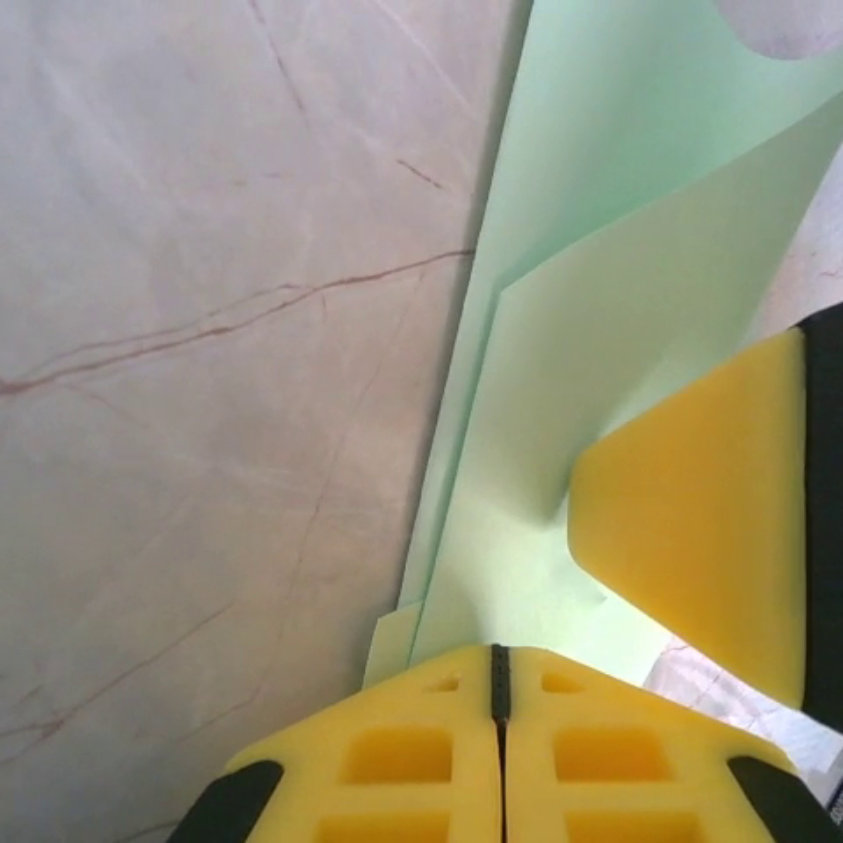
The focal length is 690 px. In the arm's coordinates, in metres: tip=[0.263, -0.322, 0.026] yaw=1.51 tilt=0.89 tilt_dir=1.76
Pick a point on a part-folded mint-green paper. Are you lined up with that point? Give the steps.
Part-folded mint-green paper: at (664, 153)
Spot straight below the gripper: (463, 665)
Offset right in the picture ≈ 0.044 m
Offset up in the picture ≈ 0.071 m
Picture right, in the arm's axes = (cos(yaw), sin(yaw)) = (cos(1.51), sin(1.51)) = (0.061, 0.998)
Picture up, in the arm's axes = (-sin(yaw), cos(yaw)) = (-0.998, 0.061)
Move = offset right × picture right + offset up × picture up = 0.044 × (0.061, 0.998) + 0.071 × (-0.998, 0.061) = (-0.068, 0.048) m
New position = tip + move = (0.263, -0.322) + (-0.068, 0.048) = (0.195, -0.274) m
Distance to move = √((-0.068)² + 0.048²) = 0.083 m
Lined up (within 0.02 m)? 0.083 ≥ 0.02, so no
